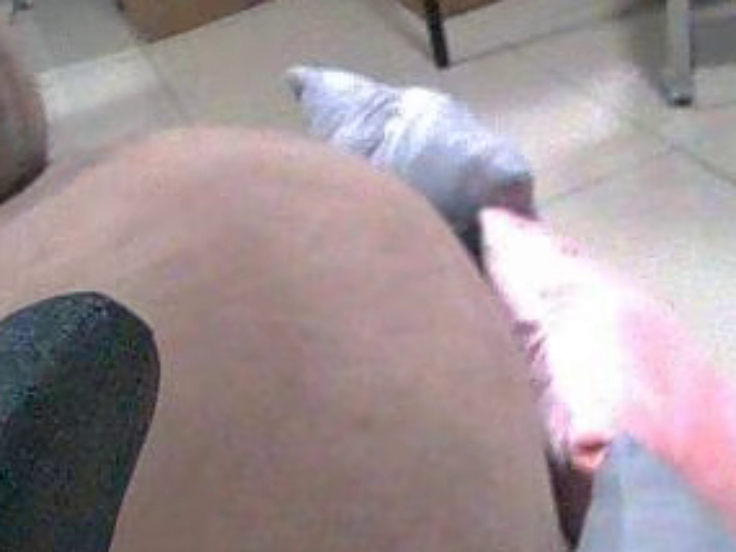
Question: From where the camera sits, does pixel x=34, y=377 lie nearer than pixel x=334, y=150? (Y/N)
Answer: Y

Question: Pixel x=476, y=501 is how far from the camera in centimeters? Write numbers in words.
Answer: Forty-seven centimetres

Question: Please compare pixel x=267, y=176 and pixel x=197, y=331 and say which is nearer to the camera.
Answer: Pixel x=197, y=331

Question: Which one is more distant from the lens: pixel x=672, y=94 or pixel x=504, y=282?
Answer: Pixel x=672, y=94

